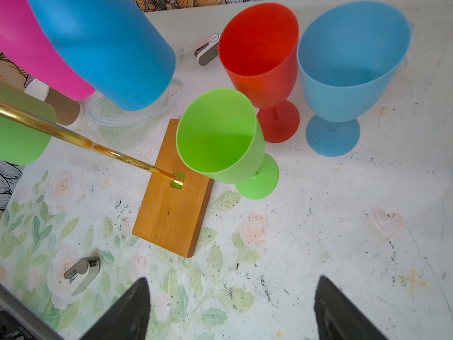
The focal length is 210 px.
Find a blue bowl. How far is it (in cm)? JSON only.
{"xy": [353, 46], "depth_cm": 22.2}
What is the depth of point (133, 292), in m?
0.08
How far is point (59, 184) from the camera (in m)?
0.51
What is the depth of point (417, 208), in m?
0.27
